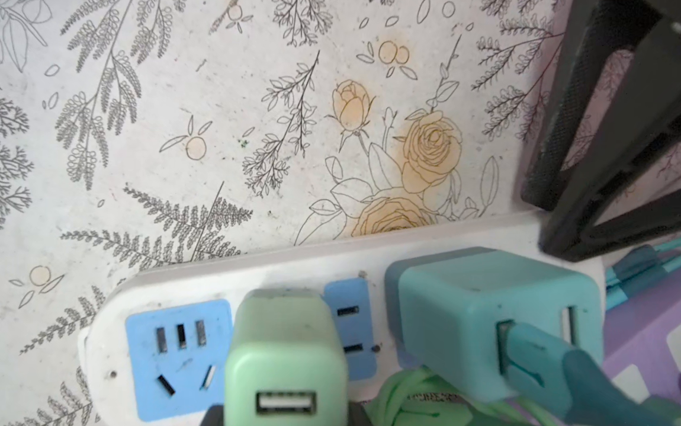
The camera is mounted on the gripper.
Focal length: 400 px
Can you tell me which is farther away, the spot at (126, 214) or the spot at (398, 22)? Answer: Of the spot at (126, 214) and the spot at (398, 22), the one farther from the camera is the spot at (398, 22).
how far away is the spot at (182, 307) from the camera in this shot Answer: In camera coordinates, the spot at (182, 307) has a depth of 12.1 cm.
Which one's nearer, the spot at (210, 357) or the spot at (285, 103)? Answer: For the spot at (210, 357) versus the spot at (285, 103), closer to the camera is the spot at (210, 357).
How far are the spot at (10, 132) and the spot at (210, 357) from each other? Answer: As the crow flies, the spot at (10, 132) to the spot at (210, 357) is 10.7 cm.
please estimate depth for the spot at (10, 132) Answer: The depth of the spot at (10, 132) is 13.1 cm.
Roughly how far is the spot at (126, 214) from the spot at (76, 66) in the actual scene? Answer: The 3D distance between the spot at (126, 214) and the spot at (76, 66) comes to 5.5 cm.
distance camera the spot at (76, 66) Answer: The camera depth at the spot at (76, 66) is 13.6 cm.
